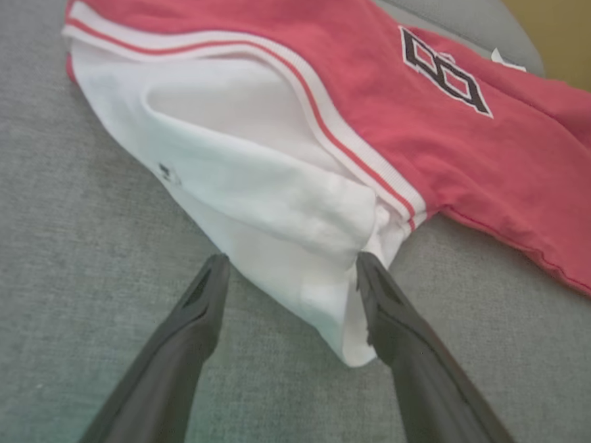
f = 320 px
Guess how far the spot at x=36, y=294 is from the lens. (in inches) I'd estimate 3.7 in.
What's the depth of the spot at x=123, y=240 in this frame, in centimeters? Approximately 10.8 cm.
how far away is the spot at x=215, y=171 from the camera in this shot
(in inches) Roughly 4.0 in from the viewpoint.
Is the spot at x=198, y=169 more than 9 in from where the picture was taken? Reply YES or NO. NO
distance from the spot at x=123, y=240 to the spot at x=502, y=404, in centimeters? 16.7 cm or so.
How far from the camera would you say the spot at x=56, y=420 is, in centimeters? It's about 8.3 cm away.
